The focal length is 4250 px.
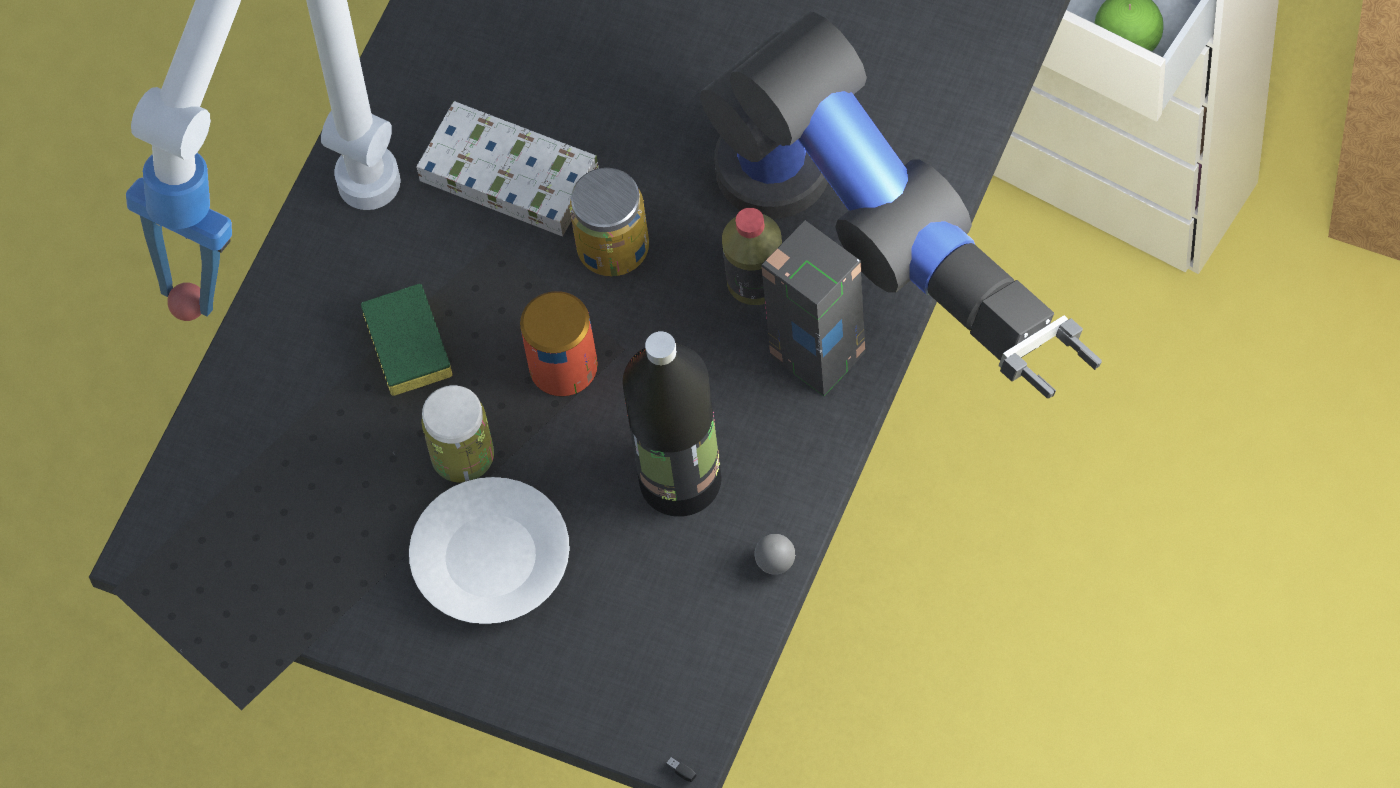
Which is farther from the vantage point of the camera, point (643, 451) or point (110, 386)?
point (110, 386)

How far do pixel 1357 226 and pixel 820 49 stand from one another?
133.2 centimetres

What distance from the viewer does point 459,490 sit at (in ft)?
14.85

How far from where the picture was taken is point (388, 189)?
4687 millimetres

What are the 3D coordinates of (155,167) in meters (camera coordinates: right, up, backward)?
(-0.538, 0.224, -4.205)

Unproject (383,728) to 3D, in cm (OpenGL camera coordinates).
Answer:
(-39.7, -42.0, -533.8)

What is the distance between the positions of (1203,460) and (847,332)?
3.480 ft

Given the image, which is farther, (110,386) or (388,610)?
(110,386)

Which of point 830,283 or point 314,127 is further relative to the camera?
point 314,127

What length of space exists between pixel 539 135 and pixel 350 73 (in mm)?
291

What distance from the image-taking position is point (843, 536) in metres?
5.42

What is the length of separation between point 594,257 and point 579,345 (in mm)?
150

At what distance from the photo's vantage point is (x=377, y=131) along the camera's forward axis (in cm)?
459.8

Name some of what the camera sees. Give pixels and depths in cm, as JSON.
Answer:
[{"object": "jar", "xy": [609, 222], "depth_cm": 455.5}]

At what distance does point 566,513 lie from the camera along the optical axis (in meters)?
4.53

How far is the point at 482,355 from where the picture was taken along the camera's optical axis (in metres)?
4.62

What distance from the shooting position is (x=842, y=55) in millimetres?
4411

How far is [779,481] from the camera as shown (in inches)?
178.30
